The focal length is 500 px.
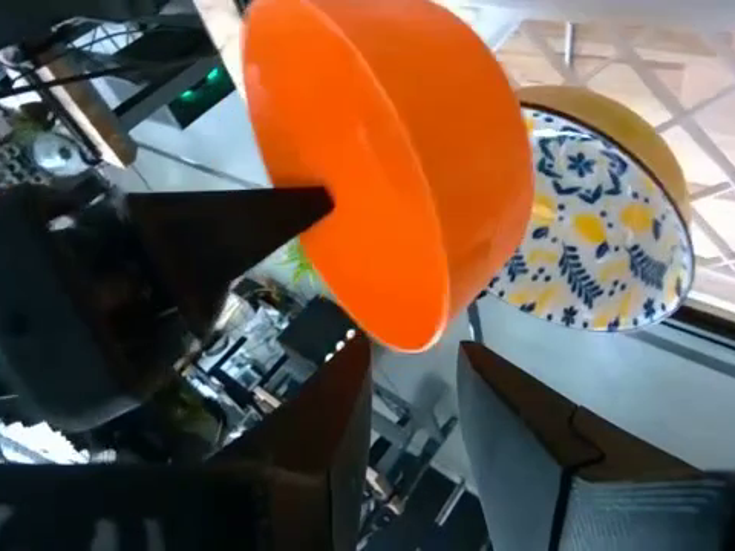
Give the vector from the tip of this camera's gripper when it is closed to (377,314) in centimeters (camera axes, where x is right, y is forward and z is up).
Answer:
(-0.8, 9.0, 0.4)

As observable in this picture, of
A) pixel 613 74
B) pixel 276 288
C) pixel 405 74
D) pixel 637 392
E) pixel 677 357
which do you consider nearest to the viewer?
pixel 405 74

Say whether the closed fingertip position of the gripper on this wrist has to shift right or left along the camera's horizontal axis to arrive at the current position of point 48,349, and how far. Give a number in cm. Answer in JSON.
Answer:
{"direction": "left", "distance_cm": 9.7}

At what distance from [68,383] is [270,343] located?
467.0cm

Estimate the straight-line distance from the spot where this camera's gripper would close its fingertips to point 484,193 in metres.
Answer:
0.050

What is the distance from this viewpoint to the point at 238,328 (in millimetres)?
4951

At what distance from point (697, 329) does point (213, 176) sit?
3.652 meters

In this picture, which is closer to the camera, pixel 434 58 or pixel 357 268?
pixel 434 58

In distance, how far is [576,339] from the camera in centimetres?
224.0

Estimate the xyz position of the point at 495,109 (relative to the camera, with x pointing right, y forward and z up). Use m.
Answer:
(0.034, 0.132, 0.044)

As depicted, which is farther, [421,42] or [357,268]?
[357,268]

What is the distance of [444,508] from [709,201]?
176.78 inches

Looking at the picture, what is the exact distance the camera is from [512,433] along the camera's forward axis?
0.074 metres

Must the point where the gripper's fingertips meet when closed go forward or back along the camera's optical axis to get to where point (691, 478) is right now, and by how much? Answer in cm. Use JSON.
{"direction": "back", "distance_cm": 6.9}

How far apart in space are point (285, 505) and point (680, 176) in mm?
181

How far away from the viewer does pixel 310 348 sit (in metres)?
3.874

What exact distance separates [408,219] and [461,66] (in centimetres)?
8.8

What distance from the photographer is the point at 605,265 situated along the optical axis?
0.227 meters

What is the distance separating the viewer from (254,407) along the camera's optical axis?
433.5 centimetres

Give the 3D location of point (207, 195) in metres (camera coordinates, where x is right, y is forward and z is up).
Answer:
(-0.064, 0.201, 0.032)

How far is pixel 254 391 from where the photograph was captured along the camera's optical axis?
442.9cm

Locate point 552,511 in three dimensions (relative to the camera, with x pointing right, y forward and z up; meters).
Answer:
(0.024, 0.063, -0.031)

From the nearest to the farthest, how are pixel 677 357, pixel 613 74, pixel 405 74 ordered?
1. pixel 405 74
2. pixel 613 74
3. pixel 677 357

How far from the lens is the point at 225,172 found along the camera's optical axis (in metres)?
3.563

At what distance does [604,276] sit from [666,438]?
8.384ft

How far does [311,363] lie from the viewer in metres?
3.796

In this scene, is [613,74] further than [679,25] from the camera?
Yes
